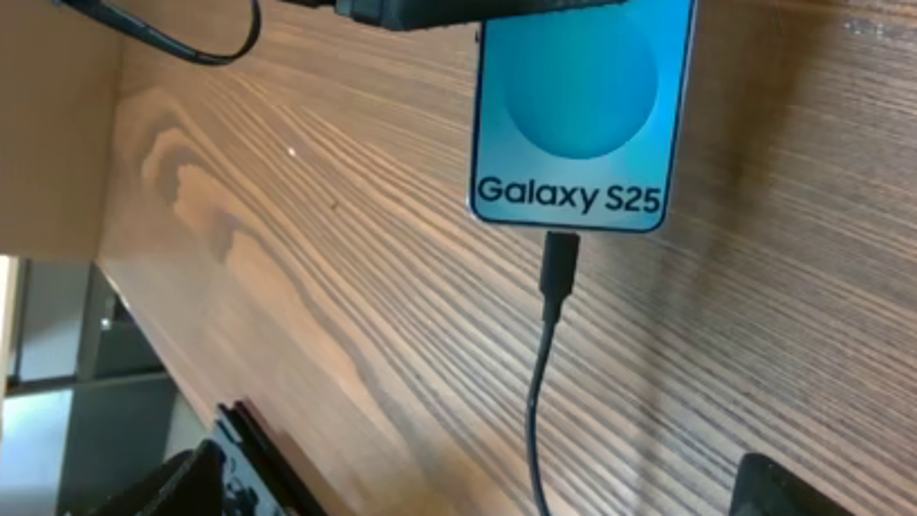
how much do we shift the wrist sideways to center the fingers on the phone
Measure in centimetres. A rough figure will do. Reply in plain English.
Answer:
My estimate is 3 cm right.
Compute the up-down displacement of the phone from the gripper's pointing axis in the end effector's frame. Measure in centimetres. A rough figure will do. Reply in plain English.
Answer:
Around 2 cm up, I think.
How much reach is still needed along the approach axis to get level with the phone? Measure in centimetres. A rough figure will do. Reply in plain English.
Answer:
The phone: 16 cm.
